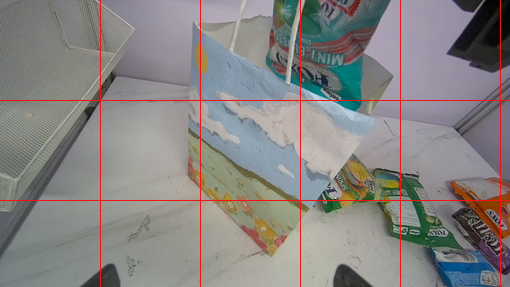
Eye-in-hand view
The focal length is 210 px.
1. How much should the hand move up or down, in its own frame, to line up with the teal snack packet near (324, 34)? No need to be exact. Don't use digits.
up by nine centimetres
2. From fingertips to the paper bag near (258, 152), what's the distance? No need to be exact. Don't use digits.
seventeen centimetres
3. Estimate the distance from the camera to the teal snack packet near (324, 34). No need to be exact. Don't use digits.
nineteen centimetres
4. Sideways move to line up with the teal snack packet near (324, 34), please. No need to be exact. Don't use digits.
right by nine centimetres
